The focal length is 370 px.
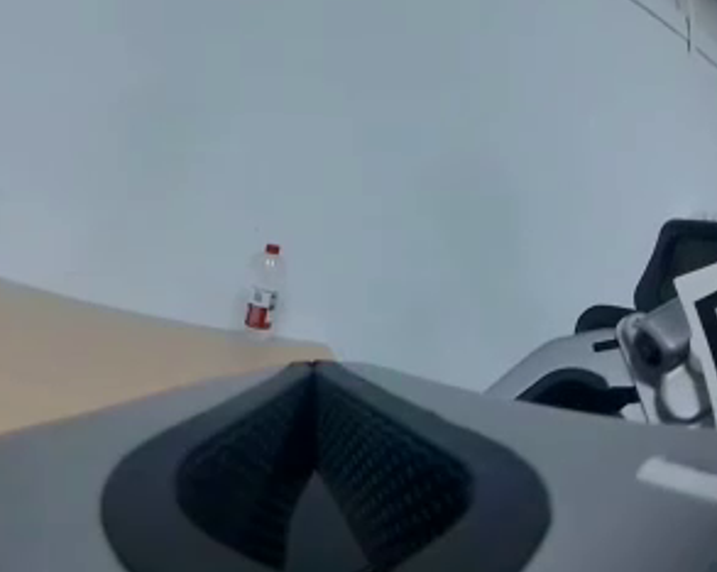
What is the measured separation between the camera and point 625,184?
3.861 ft

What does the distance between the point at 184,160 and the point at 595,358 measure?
83.1 cm

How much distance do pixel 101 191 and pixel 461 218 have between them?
91.6cm

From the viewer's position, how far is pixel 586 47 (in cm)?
101.0

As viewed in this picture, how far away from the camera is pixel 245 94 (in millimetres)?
751

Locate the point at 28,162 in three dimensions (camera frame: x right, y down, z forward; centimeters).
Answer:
(-77.7, -24.6, 63.8)

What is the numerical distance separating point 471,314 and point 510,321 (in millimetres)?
151

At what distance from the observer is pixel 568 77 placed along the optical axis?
39.74 inches

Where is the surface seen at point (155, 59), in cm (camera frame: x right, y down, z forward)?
(-47.5, -50.8, 66.7)

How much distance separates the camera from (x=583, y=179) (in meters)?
1.104

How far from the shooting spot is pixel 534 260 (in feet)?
3.611

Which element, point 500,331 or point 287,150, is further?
point 500,331

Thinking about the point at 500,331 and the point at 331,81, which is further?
the point at 500,331

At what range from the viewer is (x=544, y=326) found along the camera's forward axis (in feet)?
3.847

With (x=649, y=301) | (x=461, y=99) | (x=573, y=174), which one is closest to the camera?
(x=649, y=301)

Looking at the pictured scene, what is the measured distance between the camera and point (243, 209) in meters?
0.817

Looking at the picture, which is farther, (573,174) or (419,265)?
(573,174)

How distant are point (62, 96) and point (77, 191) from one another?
0.777ft

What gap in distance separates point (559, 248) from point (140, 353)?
117.0 cm

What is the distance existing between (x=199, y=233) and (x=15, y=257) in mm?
475

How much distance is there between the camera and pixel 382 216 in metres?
0.921

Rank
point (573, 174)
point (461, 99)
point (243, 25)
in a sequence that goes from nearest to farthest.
point (243, 25)
point (461, 99)
point (573, 174)

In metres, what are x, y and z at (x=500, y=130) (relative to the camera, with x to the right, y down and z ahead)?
(0.419, -0.427, 0.969)
